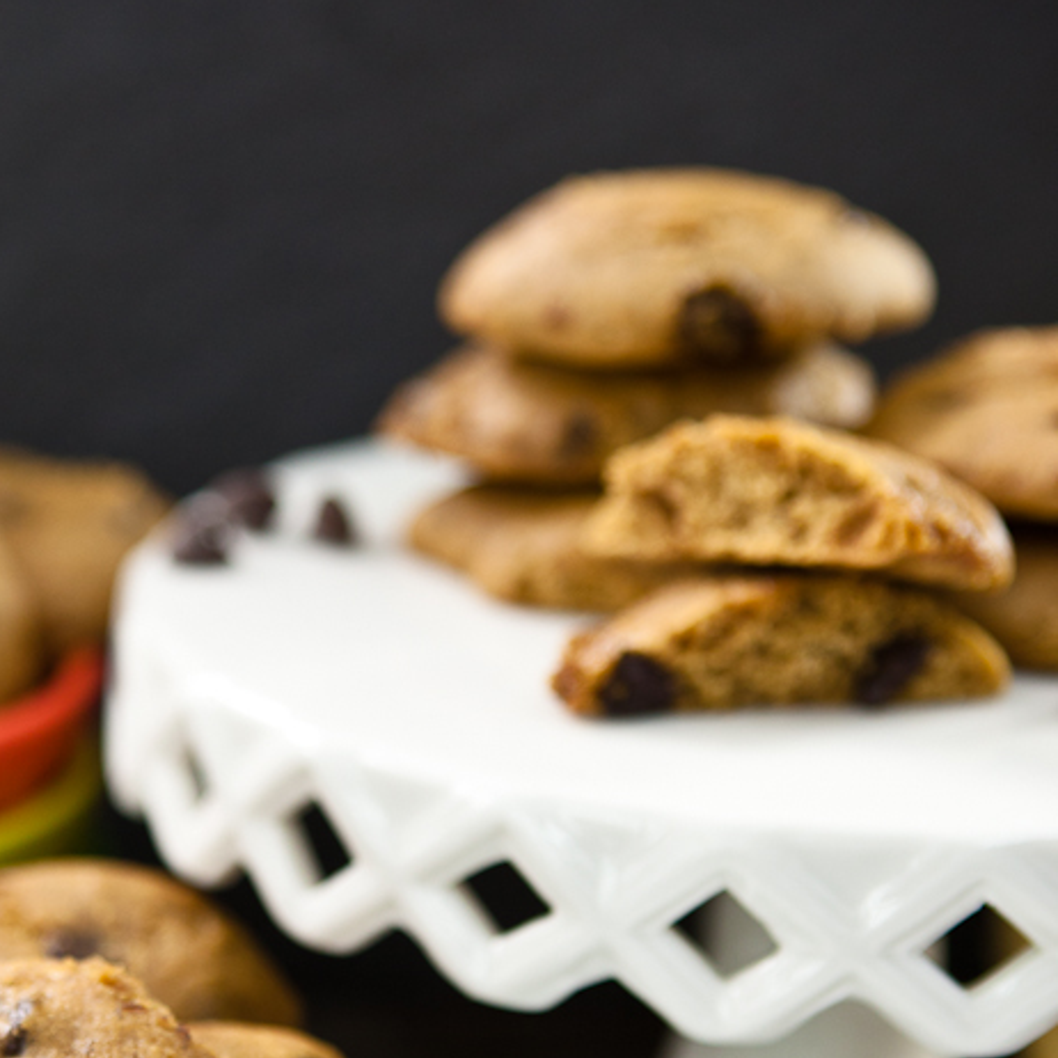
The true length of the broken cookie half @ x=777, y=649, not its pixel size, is 0.068 m.
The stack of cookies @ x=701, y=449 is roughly 0.106 m across.
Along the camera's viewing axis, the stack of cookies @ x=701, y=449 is 0.496 m out.
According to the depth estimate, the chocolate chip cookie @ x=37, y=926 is 0.500 m from the camera.
